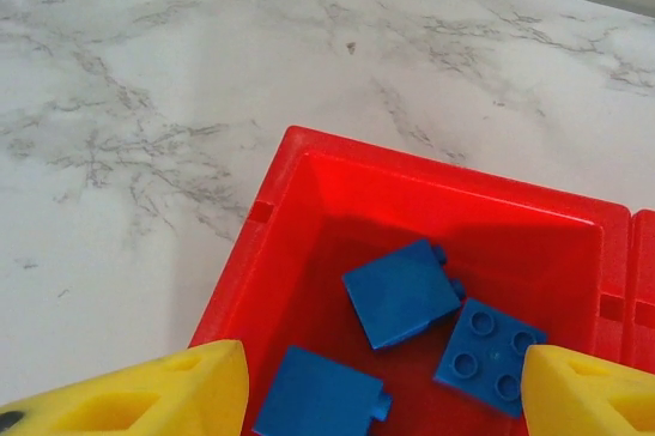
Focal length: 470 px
> Looking down the gripper's axis, how far ahead of the tips is the blue bricks?
5.9cm
> can u tell if the blue bricks is left or right of gripper
right
